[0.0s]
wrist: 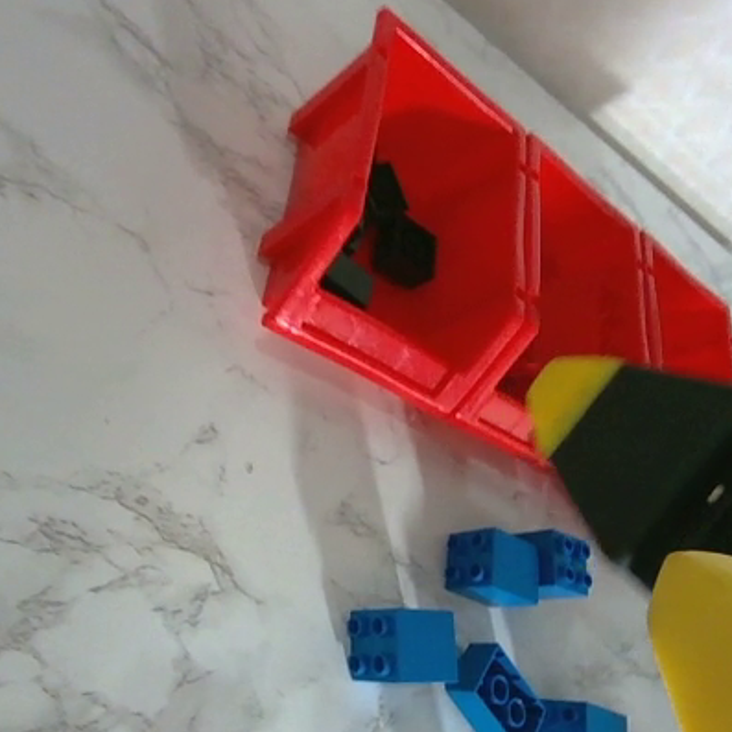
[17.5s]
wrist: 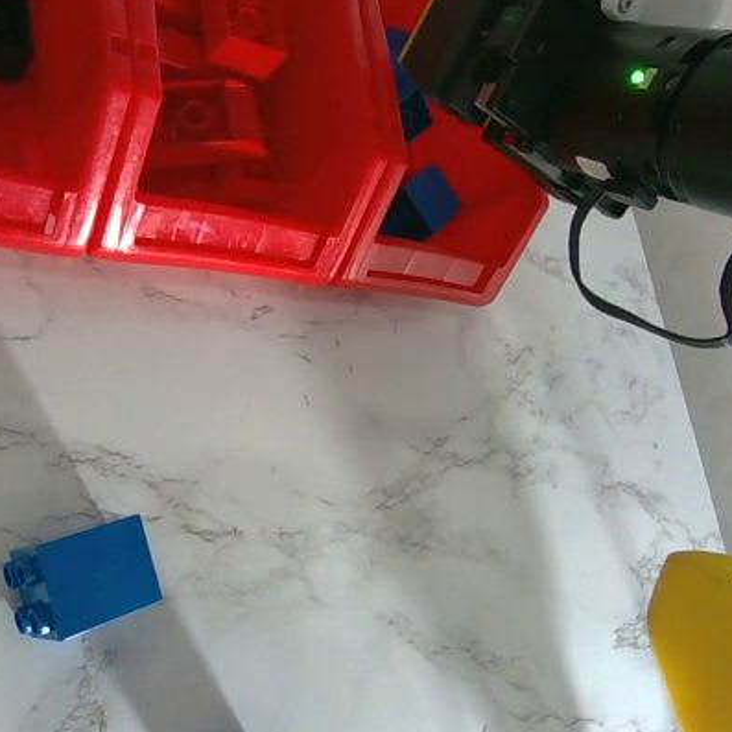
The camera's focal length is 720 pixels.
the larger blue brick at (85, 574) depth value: 9.4 inches
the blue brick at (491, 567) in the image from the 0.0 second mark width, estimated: 2.0 inches
